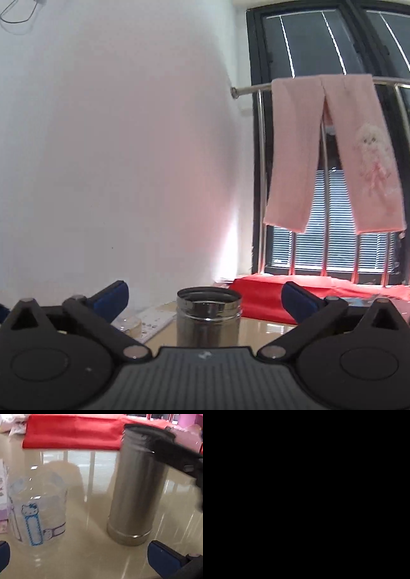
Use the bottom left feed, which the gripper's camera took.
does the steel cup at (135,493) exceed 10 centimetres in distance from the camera Yes.
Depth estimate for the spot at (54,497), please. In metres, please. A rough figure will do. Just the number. 0.20
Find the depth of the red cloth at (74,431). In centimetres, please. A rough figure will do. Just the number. 62
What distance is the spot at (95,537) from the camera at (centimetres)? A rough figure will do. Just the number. 29
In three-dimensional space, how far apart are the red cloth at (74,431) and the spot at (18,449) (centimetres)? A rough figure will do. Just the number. 18
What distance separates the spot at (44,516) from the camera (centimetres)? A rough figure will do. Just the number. 21
